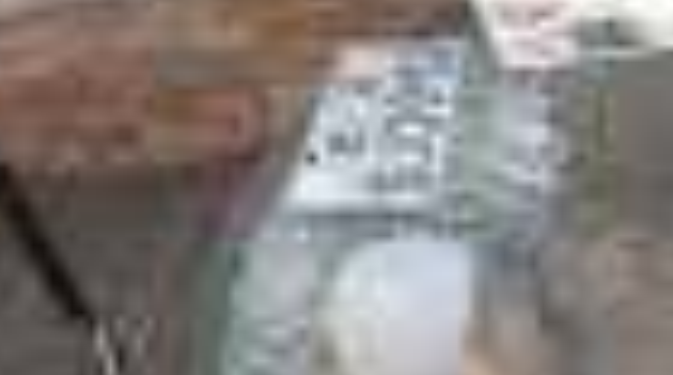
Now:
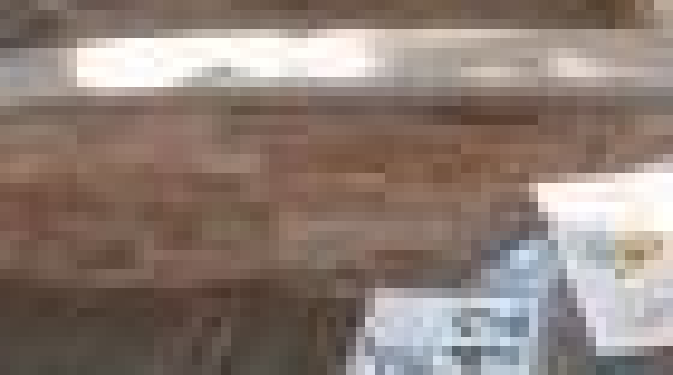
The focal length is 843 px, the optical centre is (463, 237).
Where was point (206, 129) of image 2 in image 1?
[203, 11]
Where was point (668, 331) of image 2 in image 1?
[557, 56]
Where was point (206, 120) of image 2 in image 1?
[202, 2]
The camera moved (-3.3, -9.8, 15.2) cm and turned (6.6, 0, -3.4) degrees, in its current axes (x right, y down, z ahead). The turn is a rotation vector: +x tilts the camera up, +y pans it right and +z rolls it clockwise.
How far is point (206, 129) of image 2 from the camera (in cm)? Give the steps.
In image 1: (203, 11)
Lens distortion: too large to triangulate
Depth by eye ≈ 141.1 cm
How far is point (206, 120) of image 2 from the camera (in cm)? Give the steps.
In image 1: (202, 2)
Lens distortion: too large to triangulate
Depth by eye ≈ 139.8 cm
